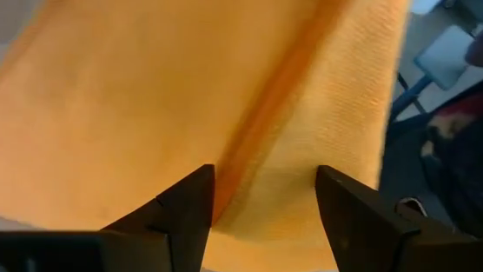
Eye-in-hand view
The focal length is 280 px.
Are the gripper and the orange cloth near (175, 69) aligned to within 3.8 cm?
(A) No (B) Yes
A
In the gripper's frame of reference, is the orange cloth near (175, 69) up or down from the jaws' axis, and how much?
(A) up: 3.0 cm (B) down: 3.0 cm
A
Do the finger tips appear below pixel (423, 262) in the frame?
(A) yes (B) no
B
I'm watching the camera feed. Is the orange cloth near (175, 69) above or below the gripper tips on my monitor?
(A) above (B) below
A
